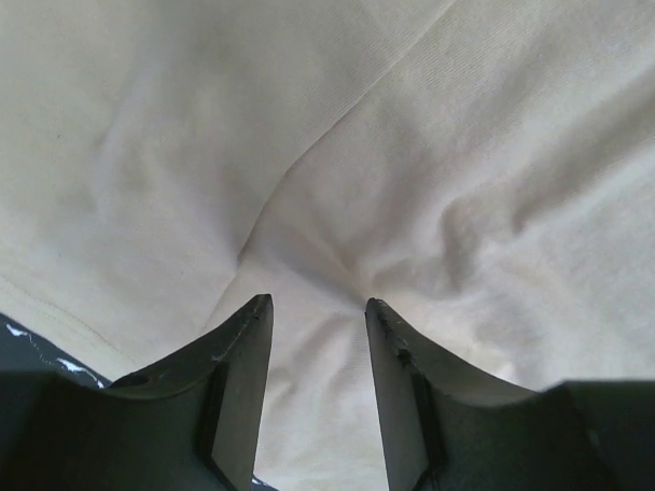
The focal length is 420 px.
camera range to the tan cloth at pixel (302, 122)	13.4 cm
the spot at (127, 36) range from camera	13.0 cm
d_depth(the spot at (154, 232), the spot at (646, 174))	4.8 cm
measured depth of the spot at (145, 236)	17.1 cm
